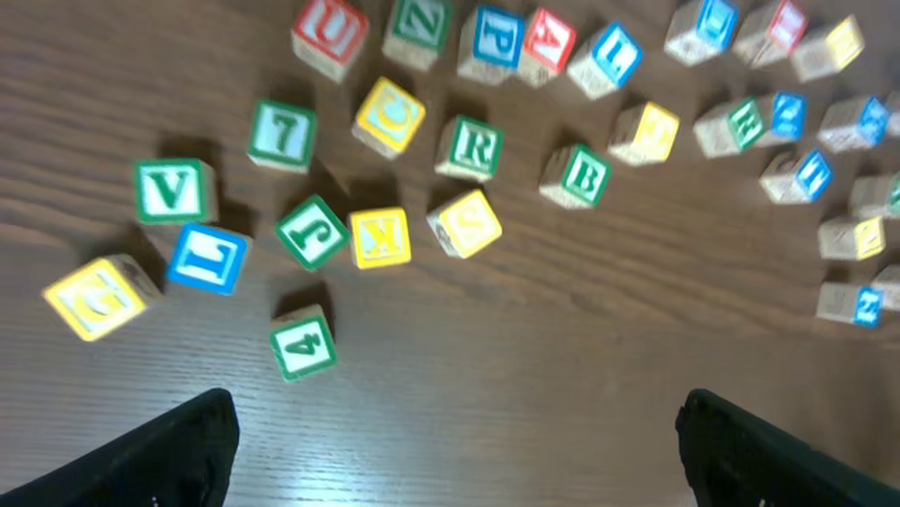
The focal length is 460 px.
(1) If the image is revealed gradually from the bottom up, which of the blue-lettered cube @ (492, 35) or the yellow cube @ (383, 248) appears last? Answer in JSON.
Solution: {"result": "the blue-lettered cube"}
(2) As the camera sees it, on which side, right or left, is the yellow cube @ (383, 248) free to be touched without a sideways swipe also catching the block @ (107, 293)? Answer in JSON.
Solution: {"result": "right"}
(3) If a level laser beam moves downward across the image from its top, which of the blue-lettered cube @ (492, 35) or the block @ (107, 293) does it cross first? Answer in JSON.
Solution: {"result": "the blue-lettered cube"}
(4) If the block @ (107, 293) and the blue-lettered cube @ (492, 35) were accidentally swapped, on which side of the block @ (107, 293) would the blue-lettered cube @ (492, 35) then be, right or left? Answer in JSON.
Solution: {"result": "left"}
